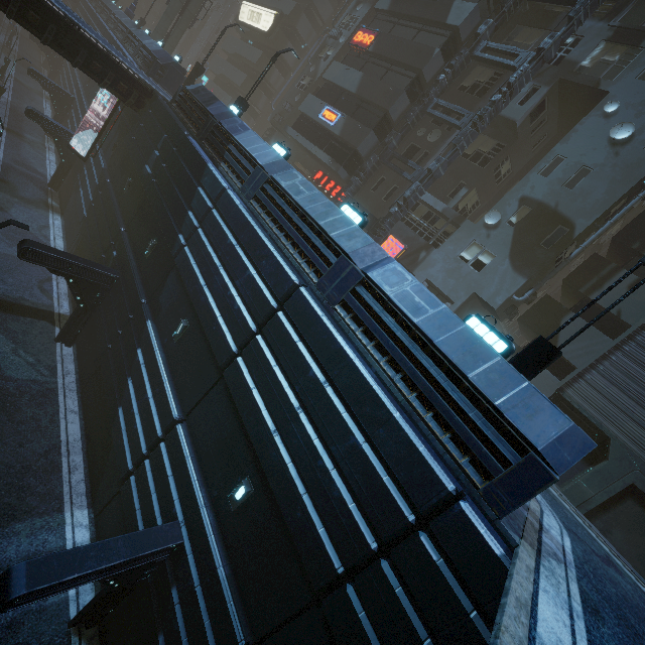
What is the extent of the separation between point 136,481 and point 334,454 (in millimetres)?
7807

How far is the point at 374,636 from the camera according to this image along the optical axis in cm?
571

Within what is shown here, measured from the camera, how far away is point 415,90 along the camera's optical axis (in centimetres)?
2194

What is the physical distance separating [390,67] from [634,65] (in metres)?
13.7

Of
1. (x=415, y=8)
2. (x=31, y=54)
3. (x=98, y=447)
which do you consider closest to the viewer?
(x=98, y=447)

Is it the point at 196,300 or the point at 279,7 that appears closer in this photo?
the point at 196,300

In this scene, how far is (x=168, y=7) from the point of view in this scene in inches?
1246

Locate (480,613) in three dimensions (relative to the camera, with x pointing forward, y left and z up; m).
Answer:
(5.07, -2.48, -4.57)

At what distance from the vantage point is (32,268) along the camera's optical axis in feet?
61.7

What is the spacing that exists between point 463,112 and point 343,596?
23809 mm

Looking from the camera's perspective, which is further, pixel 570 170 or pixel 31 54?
pixel 31 54

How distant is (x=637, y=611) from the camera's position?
24.6ft

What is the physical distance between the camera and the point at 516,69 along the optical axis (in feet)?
58.9

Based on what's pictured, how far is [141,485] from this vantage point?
10477 mm

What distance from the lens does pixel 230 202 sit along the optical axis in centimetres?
1167

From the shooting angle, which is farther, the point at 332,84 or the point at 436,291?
the point at 332,84

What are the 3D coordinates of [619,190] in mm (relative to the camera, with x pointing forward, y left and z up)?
(15727, -14473, 6413)

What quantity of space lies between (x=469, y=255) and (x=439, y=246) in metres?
2.53

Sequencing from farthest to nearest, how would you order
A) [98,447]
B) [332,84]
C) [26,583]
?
[332,84], [98,447], [26,583]

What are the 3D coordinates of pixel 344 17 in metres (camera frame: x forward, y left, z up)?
(29.16, -1.96, 27.56)

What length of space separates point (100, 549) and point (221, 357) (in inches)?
205

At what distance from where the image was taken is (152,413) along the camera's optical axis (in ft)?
36.5

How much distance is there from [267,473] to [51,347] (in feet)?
48.4
